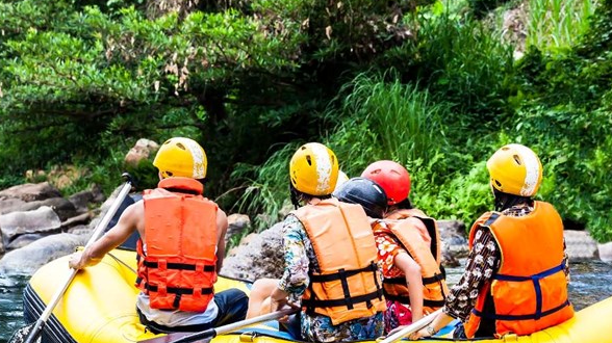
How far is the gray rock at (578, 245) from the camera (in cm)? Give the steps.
Edges: (565, 243), (597, 243)
Actual size ≈ 29.2 cm
Apparent size = 597 - 565 = 32 px
Focal length ≈ 1000 px
Distance = focal length × actual size / apparent size = 1000 × 29.2 / 32 = 912.5 cm
